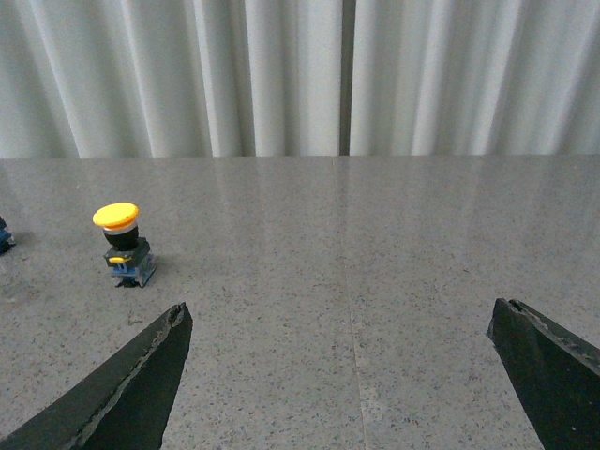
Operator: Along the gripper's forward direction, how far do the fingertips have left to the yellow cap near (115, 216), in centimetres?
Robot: About 22.0 centimetres
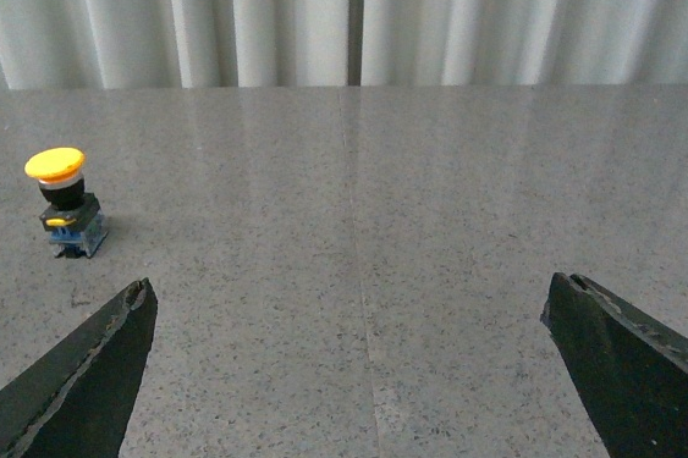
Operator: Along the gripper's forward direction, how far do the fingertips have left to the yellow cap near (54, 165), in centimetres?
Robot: About 21.9 centimetres
